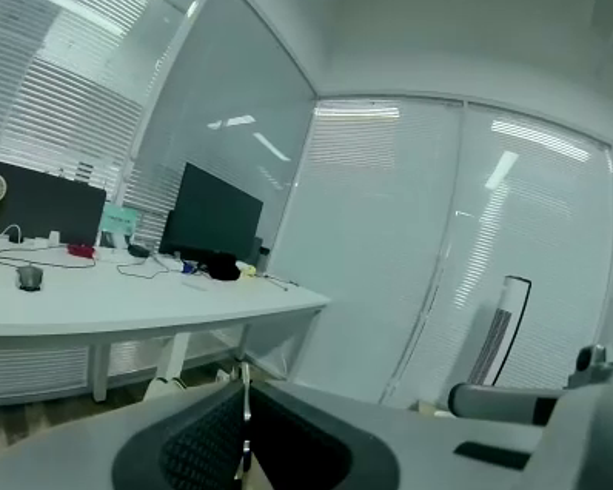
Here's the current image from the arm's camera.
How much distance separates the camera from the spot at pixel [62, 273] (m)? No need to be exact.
0.38 m.
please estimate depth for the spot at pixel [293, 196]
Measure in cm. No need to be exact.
192 cm.
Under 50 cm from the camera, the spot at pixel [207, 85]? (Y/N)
N.
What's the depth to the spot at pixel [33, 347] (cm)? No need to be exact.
18 cm.
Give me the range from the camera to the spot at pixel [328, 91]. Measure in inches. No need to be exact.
77 in.
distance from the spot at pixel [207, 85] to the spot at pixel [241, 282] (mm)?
1051 mm.
